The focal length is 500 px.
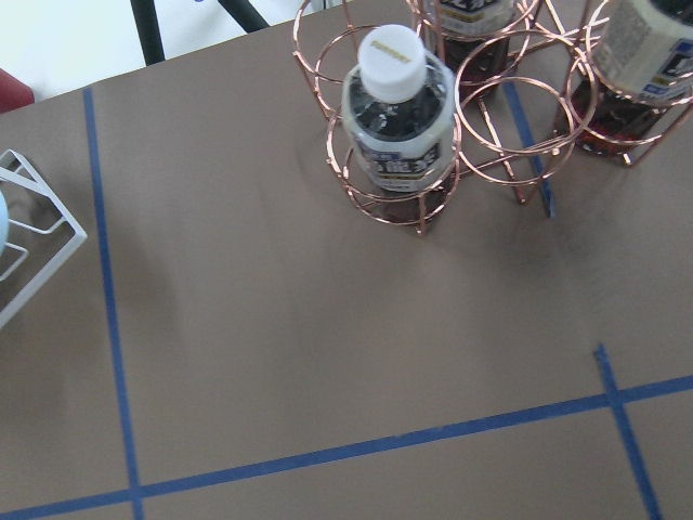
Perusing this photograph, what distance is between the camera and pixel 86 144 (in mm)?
507

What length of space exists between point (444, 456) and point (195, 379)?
0.718 feet

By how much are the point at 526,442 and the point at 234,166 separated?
343 mm

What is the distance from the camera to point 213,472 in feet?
1.38

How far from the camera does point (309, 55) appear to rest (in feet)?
1.57

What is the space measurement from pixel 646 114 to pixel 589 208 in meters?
0.09

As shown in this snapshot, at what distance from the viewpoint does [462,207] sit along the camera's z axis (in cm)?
42.4

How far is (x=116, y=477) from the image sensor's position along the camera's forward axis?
1.432ft

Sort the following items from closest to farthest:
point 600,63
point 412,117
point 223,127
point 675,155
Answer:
point 412,117 < point 600,63 < point 675,155 < point 223,127

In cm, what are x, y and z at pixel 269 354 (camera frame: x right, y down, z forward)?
(-6.7, 7.9, 43.1)

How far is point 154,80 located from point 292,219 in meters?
0.21

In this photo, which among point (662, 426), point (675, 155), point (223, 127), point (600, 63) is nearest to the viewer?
point (600, 63)

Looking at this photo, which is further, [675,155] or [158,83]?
[158,83]

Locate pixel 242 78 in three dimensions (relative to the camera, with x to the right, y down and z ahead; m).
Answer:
(-0.102, -0.179, 0.488)

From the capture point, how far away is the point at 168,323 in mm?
454

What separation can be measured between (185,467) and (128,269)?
18.6 centimetres

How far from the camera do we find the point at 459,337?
0.41 meters

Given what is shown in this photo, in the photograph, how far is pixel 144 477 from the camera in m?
0.43

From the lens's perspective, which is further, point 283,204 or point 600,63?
point 283,204

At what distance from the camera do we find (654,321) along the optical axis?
1.248 ft

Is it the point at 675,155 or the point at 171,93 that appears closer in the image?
the point at 675,155

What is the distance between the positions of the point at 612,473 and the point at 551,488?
44mm

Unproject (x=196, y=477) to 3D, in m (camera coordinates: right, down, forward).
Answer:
(-0.127, 0.180, 0.423)
